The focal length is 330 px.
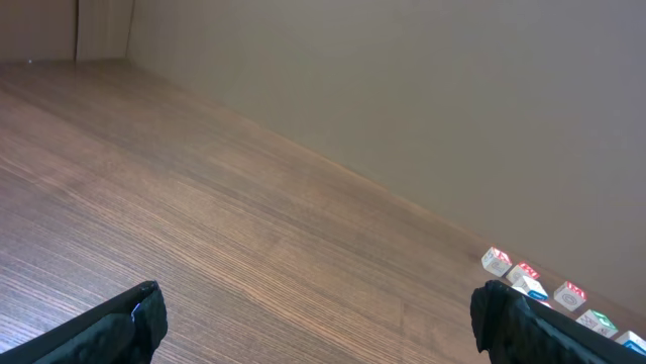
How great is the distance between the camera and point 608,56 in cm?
47.0

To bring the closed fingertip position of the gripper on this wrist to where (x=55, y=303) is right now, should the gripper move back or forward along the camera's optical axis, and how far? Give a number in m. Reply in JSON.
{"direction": "forward", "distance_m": 0.136}

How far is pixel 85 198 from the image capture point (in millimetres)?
321

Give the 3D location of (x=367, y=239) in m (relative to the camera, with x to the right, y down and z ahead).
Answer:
(0.062, 0.079, 0.460)

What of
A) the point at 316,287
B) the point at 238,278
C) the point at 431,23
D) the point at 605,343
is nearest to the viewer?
the point at 605,343

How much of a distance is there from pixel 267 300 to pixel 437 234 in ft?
1.163

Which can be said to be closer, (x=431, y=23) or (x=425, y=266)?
(x=425, y=266)

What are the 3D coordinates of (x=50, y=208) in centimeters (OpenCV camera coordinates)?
(-24.8, 2.4, 29.5)

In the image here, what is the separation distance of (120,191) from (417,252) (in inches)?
15.43

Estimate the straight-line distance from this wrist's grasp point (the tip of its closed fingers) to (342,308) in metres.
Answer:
0.259

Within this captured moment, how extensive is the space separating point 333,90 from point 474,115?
0.807ft

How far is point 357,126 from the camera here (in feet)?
1.987

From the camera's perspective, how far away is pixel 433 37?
1.698 ft

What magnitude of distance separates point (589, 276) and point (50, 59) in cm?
102.4

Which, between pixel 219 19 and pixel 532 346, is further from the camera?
pixel 219 19

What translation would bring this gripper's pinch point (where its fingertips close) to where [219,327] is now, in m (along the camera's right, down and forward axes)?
(-0.084, 0.084, 0.171)

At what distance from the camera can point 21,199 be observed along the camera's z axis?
290mm

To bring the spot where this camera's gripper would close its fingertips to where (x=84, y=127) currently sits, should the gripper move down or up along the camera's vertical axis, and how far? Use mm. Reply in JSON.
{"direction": "up", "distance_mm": 104}

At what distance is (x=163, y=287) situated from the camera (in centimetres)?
27.4

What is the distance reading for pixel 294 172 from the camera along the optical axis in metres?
0.538

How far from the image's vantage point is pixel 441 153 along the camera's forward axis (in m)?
0.586

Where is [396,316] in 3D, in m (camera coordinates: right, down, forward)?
(0.079, 0.146, 0.355)

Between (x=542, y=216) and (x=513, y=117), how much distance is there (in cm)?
19.5

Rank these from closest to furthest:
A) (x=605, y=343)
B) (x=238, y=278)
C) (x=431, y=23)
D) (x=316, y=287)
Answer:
(x=605, y=343)
(x=238, y=278)
(x=316, y=287)
(x=431, y=23)

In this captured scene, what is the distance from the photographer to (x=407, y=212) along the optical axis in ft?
1.907

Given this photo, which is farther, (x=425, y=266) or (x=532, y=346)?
(x=425, y=266)

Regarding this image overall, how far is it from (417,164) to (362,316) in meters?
0.345
